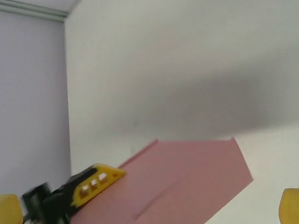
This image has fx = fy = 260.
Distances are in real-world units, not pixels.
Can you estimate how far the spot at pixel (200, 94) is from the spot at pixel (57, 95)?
22.1in.
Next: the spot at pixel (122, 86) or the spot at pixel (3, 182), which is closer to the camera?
The spot at pixel (122, 86).
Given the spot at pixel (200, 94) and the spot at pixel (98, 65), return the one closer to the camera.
The spot at pixel (200, 94).
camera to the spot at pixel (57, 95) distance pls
31.0in.
